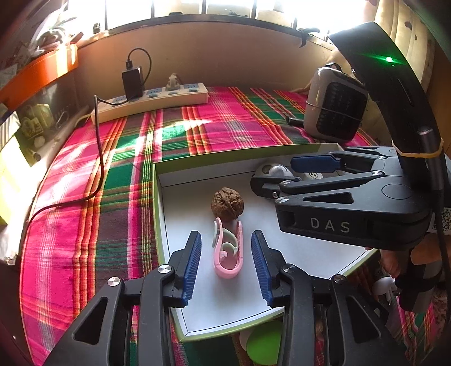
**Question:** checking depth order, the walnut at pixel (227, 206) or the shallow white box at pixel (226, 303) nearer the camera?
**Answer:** Closer: the shallow white box

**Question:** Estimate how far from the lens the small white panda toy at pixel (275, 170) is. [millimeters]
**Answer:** 170 millimeters, roughly.

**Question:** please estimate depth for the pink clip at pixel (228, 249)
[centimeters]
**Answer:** Approximately 12.7 centimeters.

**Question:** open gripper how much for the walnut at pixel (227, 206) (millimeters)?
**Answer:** About 28 millimeters, judging by the image.

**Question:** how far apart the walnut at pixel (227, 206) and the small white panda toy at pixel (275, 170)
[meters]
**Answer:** I get 0.065 meters.

